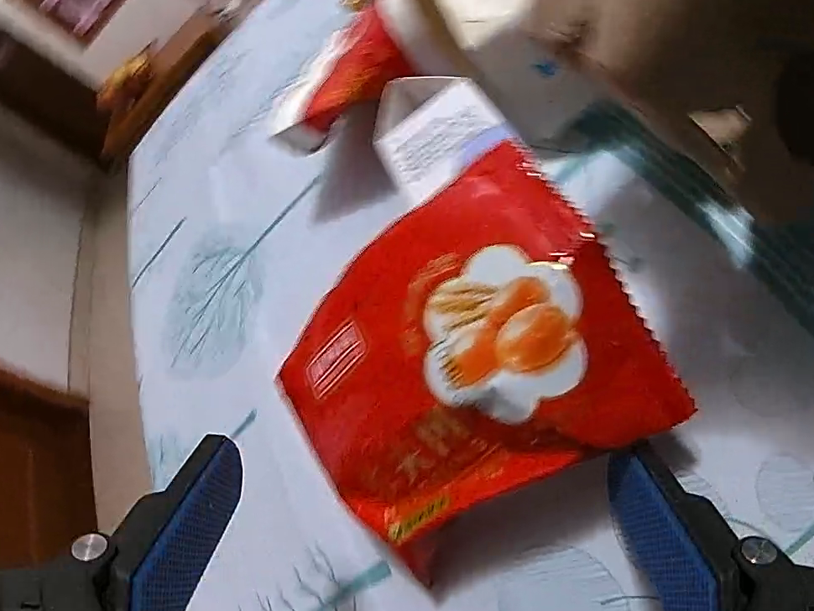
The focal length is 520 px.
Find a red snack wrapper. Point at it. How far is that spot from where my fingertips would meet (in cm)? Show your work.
Where the fingertips would meet: pixel (417, 438), depth ~ 13.1 cm
Red snack wrapper: pixel (478, 352), depth ~ 11.1 cm
Ahead = object depth - fingertip depth = 11.1 - 13.1 = -2.0 cm
Right of the fingertips ~ 1.3 cm
Down from the fingertips ~ -2.4 cm
Distance = sqrt(ahead**2 + right**2 + down**2) = sqrt((-2.0)**2 + 1.3**2 + (-2.4)**2) = 3.4 cm
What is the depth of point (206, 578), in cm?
17.9
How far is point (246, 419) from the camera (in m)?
0.200
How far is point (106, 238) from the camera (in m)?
2.373
